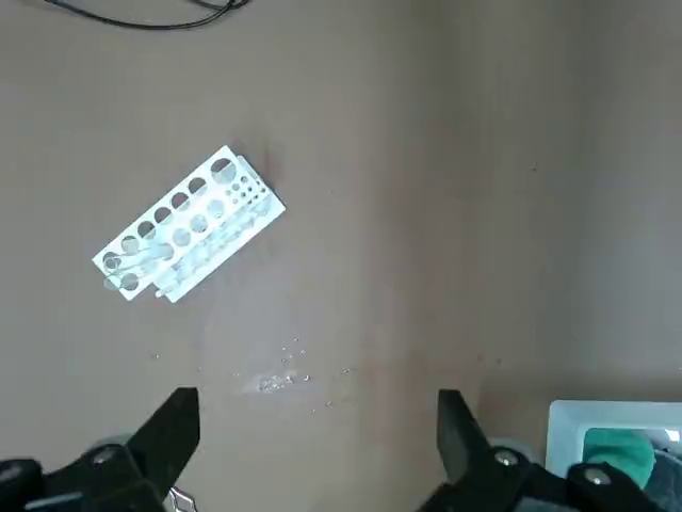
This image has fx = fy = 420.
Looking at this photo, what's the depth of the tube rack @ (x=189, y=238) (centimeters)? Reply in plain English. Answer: The tube rack @ (x=189, y=238) sits 51.0 cm from the camera.
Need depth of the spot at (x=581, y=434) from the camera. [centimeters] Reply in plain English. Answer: From the lens, the spot at (x=581, y=434) is about 55.6 cm away.
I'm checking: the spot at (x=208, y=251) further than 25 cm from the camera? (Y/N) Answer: Y
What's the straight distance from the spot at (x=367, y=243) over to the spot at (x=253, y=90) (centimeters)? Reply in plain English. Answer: The distance separating the spot at (x=367, y=243) and the spot at (x=253, y=90) is roughly 27.1 cm.
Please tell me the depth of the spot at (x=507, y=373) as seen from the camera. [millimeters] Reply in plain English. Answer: Relative to the camera, the spot at (x=507, y=373) sits at a depth of 640 mm.
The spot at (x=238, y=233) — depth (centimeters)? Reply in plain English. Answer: The spot at (x=238, y=233) sits 59.8 cm from the camera.
